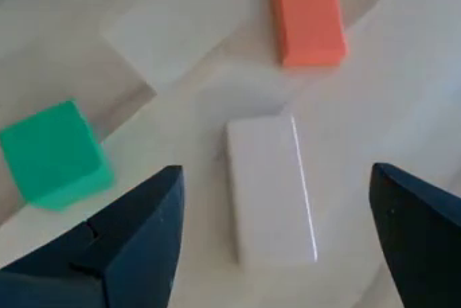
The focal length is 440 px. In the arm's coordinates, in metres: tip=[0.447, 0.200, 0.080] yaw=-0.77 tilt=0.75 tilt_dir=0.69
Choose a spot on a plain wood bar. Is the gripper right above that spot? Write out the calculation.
Plain wood bar: pixel (272, 187)
Spot straight below the gripper: (250, 221)
Error right in the picture ≈ 0.009 m
Error up in the picture ≈ 0.013 m
Picture right, in the arm's axes = (cos(yaw), sin(yaw)) = (cos(-0.77), sin(-0.77)) = (0.718, -0.696)
Picture up, in the arm's axes = (-sin(yaw), cos(yaw)) = (0.696, 0.718)
Move = error right · picture right + error up · picture up = 0.009 · (0.718, -0.696) + 0.013 · (0.696, 0.718) = (0.016, 0.003) m
Target = tip + move = (0.447, 0.200) + (0.016, 0.003) = (0.463, 0.203) m
Distance to move = √(0.016² + 0.003²) = 0.016 m
Lined up (within 0.02 m)? 0.016 < 0.02, so yes
